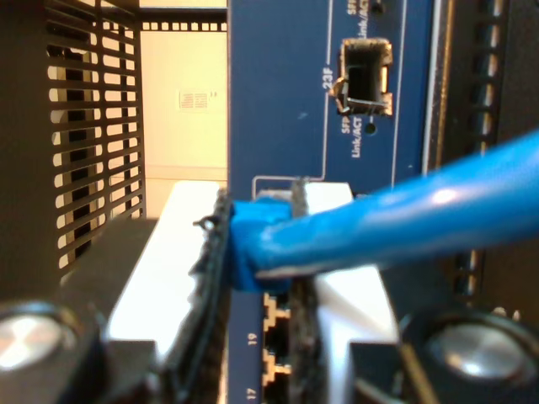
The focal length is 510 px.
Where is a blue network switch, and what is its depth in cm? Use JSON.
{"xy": [289, 132], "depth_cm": 11.4}
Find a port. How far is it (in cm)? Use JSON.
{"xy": [360, 90], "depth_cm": 11.2}
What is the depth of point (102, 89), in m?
0.410
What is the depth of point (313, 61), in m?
0.111
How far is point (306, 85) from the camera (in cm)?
11.2
